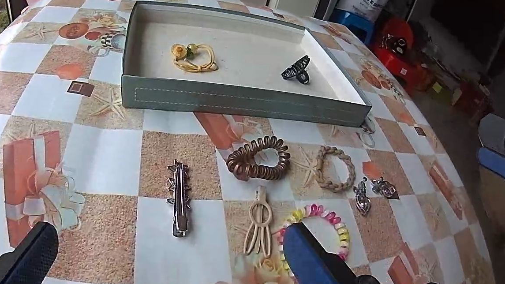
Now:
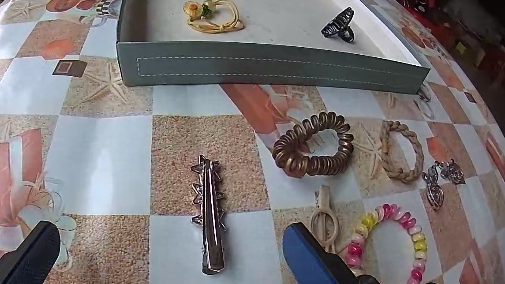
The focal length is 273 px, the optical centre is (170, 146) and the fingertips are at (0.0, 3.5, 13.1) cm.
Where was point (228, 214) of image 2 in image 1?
[192, 200]
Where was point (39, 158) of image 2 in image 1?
[58, 152]
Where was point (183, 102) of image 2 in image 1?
[165, 122]
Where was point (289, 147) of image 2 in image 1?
[239, 158]
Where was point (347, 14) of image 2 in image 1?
[304, 61]
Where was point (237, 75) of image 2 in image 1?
[207, 106]
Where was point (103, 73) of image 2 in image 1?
[106, 96]
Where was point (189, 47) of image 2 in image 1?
[174, 83]
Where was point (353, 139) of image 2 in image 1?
[290, 157]
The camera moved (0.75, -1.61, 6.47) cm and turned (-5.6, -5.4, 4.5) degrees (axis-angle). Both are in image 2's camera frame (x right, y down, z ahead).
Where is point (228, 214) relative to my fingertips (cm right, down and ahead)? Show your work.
Match in image 1: (192, 200)
Lens distortion: small
Corrected for the turn = (192, 200) rotated by (5.6, 5.4, -4.5) degrees = (221, 170)
Disparity in y = 170 - 214 = -44 px
Pixels from centre = 170 - 146 = 24 px
Depth = (focal length * move down - pixels from centre * move ahead) / disparity = (273 * (-1.61) - 24 * 6.47) / (-44) = (-439.53 - 155.28) / (-44) = -594.81 / (-44) = 13.5 cm
Right of the camera: about 3.0 cm
Down from the camera: about 3.5 cm
From the fingertips = (right, down, depth) - fingertips = (3.0, 3.5, 13.5) - (0.0, 3.5, 13.1) = (3.0, 0.0, 0.4) cm
Between the fingers? maybe
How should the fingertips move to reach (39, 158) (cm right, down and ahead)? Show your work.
Match in image 1: (58, 152)
Lens distortion: large, but it mostly cancels out here
Corrected for the turn = (58, 152) rotated by (5.6, 5.4, -4.5) degrees = (87, 133)
Disparity in x = 87 - 39 = 48 px
Pixels from centre = 87 - 170 = -83 px
Depth = (focal length * move right - pixels from centre * move ahead) / disparity = (273 * 0.75 - (-83) * 6.47) / 48 = (204.75 - (-537.01)) / 48 = 741.76 / 48 = 15.5 cm
Right of the camera: about -8.1 cm
Down from the camera: about 0.7 cm
From the fingertips = (right, down, depth) - fingertips = (-8.1, 0.7, 15.5) - (0.0, 3.5, 13.1) = (-8.1, -2.8, 2.4) cm
Between the fingers? no
